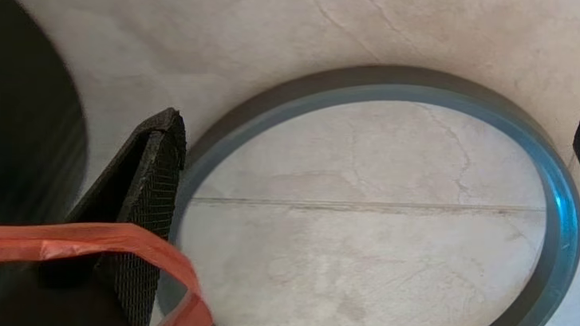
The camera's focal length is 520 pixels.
| closer to viewer the spot at (274, 19) vs the spot at (250, 312) | the spot at (274, 19) |
| estimated depth of the spot at (548, 14) | 0.234 meters |
| depth excess of the spot at (538, 300) over the spot at (45, 167) | 0.101 meters |
